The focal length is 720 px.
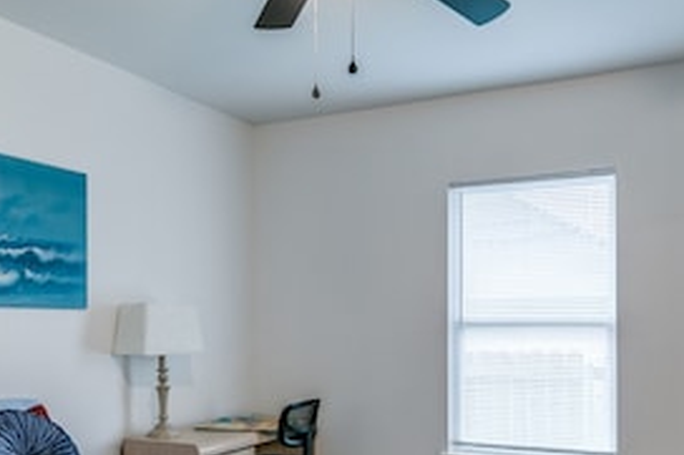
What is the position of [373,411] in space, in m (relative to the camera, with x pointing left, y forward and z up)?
(-0.19, 4.18, -1.10)

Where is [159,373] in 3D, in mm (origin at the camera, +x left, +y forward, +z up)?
(935, 3759, -773)

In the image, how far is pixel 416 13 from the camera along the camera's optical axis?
3.10 meters

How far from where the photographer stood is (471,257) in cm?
410

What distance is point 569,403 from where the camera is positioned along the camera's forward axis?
12.1 ft

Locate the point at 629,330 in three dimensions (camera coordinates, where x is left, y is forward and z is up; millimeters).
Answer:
(-1459, 3526, -528)

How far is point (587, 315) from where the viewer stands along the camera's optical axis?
3.71 meters

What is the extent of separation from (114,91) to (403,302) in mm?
1877

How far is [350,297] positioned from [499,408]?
3.61ft

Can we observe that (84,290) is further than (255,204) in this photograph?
No

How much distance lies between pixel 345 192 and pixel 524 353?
1.44 metres

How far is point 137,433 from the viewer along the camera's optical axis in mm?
3684

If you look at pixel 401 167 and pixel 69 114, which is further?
pixel 401 167

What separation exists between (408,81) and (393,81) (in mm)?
80

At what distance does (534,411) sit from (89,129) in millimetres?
2680

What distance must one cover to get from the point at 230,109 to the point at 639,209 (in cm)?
241

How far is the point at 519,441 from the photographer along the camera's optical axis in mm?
3814

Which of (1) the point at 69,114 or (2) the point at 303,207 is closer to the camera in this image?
(1) the point at 69,114

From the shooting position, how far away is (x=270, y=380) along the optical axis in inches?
179

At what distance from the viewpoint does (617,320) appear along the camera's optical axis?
3.57 meters

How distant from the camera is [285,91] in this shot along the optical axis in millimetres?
4148
